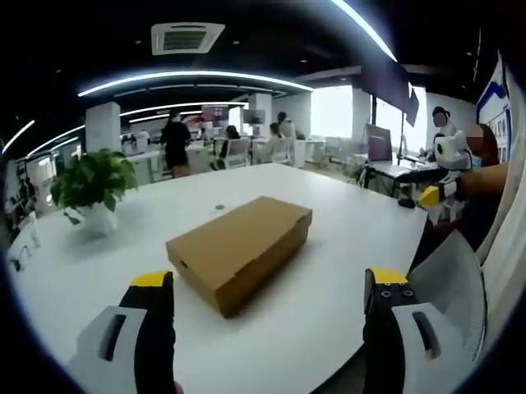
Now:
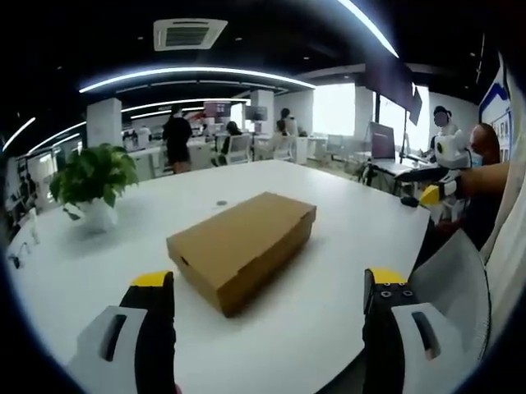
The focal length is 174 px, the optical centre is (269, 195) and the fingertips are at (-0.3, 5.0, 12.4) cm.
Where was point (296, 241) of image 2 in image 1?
[292, 244]
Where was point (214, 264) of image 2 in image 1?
[212, 266]
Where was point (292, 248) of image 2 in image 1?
[289, 251]
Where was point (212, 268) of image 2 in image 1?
[210, 270]
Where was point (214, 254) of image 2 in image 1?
[212, 256]
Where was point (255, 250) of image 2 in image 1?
[252, 253]
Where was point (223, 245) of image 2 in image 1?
[221, 248]
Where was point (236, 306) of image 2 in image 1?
[234, 307]
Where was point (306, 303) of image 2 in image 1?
[302, 304]
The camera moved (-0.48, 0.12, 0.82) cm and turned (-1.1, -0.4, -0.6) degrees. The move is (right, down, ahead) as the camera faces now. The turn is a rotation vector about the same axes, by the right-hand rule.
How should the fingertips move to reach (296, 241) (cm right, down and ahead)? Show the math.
Same point in image 1: (292, 244)
Lens distortion: small
Without the rotation = (292, 244) rotated by (1.1, 0.4, 0.6) degrees = (293, 241)
Parallax in x = 293 - 296 = -3 px, too small to triangulate
Estimated depth ≈ 36.1 cm
Right of the camera ≈ 5.8 cm
Down from the camera ≈ 9.9 cm
From the fingertips = (right, down, depth) - fingertips = (5.8, 9.9, 36.1) - (-0.3, 5.0, 12.4) = (6.1, 4.9, 23.7) cm
Between the fingers? no
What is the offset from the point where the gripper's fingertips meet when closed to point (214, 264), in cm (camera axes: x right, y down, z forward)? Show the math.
Same point in image 1: (212, 266)
Lens distortion: small
Without the rotation = (212, 266) rotated by (1.1, 0.4, 0.6) degrees = (213, 261)
Parallax in y = 261 - 264 = -3 px, too small to triangulate
Estimated depth ≈ 22.6 cm
Right of the camera ≈ -7.8 cm
Down from the camera ≈ 9.9 cm
From the fingertips = (right, down, depth) - fingertips = (-7.8, 9.9, 22.6) - (-0.3, 5.0, 12.4) = (-7.5, 4.9, 10.2) cm
Between the fingers? no
